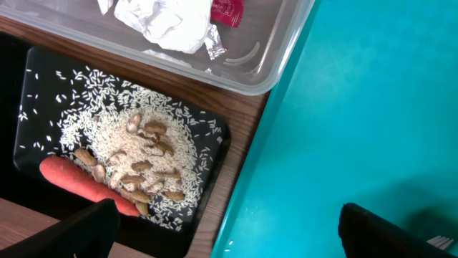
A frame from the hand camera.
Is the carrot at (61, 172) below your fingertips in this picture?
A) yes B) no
B) no
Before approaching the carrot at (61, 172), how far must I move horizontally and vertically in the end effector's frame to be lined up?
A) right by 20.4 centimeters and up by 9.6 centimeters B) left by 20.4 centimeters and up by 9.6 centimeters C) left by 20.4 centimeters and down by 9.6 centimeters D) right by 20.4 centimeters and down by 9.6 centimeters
C) left by 20.4 centimeters and down by 9.6 centimeters
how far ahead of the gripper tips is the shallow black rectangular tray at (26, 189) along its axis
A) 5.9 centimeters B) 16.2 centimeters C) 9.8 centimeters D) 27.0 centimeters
B) 16.2 centimeters
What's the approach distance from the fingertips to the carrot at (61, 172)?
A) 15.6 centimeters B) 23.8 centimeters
A) 15.6 centimeters
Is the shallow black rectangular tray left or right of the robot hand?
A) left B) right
A) left
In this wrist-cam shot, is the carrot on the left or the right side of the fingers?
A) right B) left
B) left
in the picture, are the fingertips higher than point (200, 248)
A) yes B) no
A) yes
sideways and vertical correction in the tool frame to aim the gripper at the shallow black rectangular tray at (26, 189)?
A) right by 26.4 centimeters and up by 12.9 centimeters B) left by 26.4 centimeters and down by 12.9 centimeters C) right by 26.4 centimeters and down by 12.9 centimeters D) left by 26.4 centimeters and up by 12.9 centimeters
B) left by 26.4 centimeters and down by 12.9 centimeters
